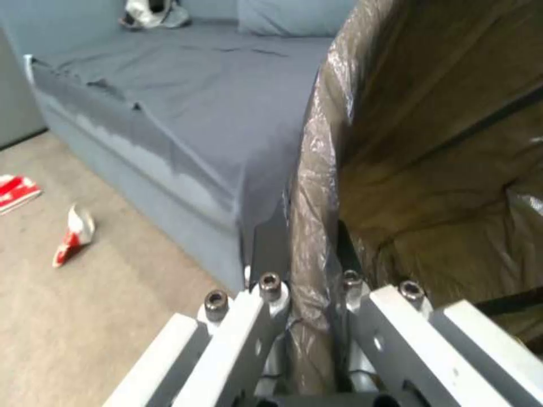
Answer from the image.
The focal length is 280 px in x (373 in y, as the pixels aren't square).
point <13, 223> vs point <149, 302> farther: point <13, 223>
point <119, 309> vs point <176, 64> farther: point <176, 64>
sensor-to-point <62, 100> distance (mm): 927
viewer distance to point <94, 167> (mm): 1059
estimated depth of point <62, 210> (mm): 934
